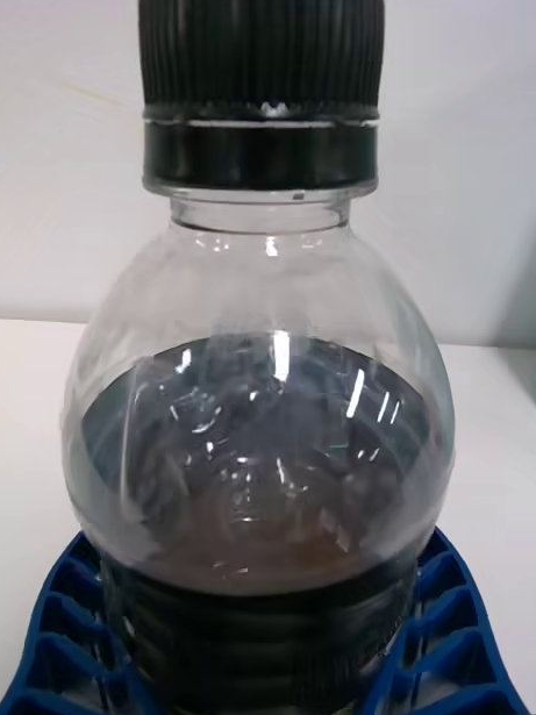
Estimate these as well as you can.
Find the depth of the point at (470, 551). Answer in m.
0.208 m

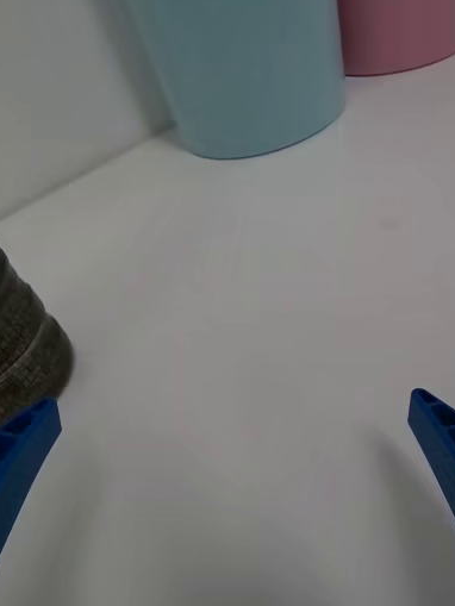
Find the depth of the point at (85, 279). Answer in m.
0.314 m

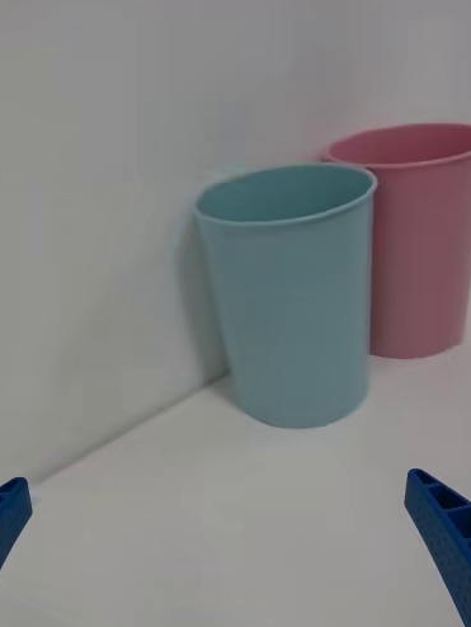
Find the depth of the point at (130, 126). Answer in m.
0.438 m

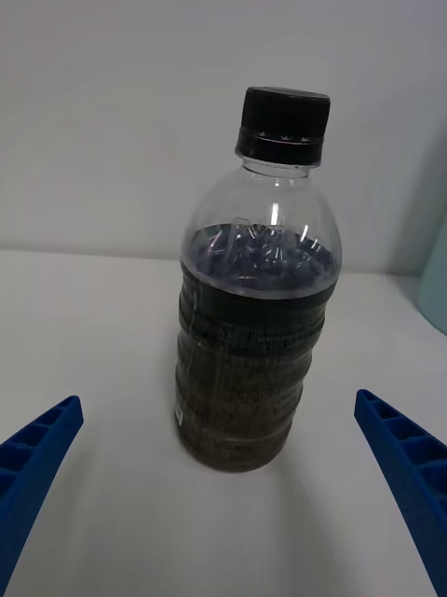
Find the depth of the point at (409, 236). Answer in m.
0.398 m

